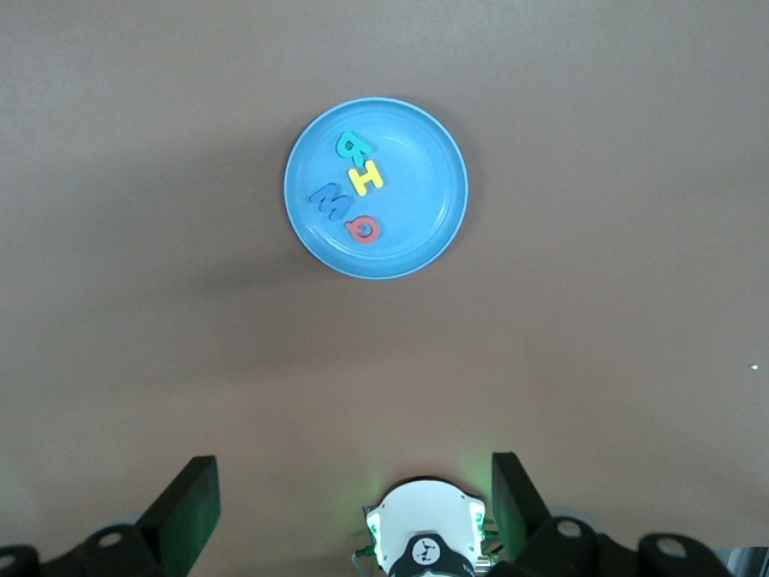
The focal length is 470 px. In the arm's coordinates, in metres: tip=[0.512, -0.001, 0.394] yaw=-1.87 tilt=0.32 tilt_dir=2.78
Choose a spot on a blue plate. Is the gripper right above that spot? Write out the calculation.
Blue plate: pixel (375, 185)
Going straight down, the gripper lands at: (380, 194)
Error right in the image ≈ -0.006 m
Error up in the image ≈ 0.010 m
Image right, in the arm's axes = (cos(yaw), sin(yaw)) = (cos(-1.87), sin(-1.87)) = (-0.295, -0.956)
Image up, in the arm's axes = (-sin(yaw), cos(yaw)) = (0.956, -0.295)
Move = error right * image right + error up * image up = -0.006 * (-0.295, -0.956) + 0.010 * (0.956, -0.295) = (0.011, 0.003) m
Target = tip + move = (0.512, -0.001) + (0.011, 0.003) = (0.523, 0.002) m
Length of the move = sqrt(0.011^2 + 0.003^2) = 0.011 m
Lined up (within 0.02 m)? 0.011 < 0.02, so yes
